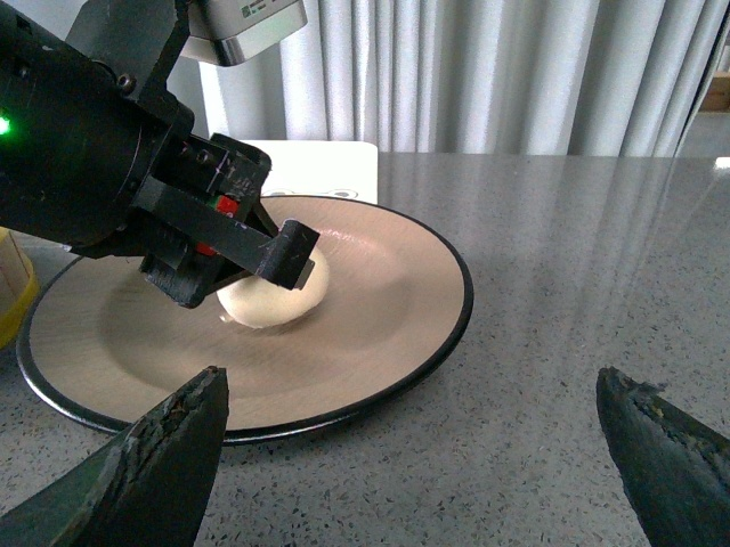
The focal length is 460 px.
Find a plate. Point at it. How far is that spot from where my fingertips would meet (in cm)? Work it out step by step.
Where the fingertips would meet: pixel (401, 380), depth: about 10.0 cm
Plate: pixel (107, 347), depth: about 22.2 cm
Forward = object depth - fingertip depth = 22.2 - 10.0 = 12.2 cm
Right of the fingertips: about -13.5 cm
Down from the fingertips: about 1.1 cm
Straight-line distance = sqrt(forward^2 + right^2 + down^2) = sqrt(12.2^2 + (-13.5)^2 + 1.1^2) = 18.2 cm
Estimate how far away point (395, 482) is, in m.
0.193
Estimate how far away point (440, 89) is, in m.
0.625
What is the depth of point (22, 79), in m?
0.122
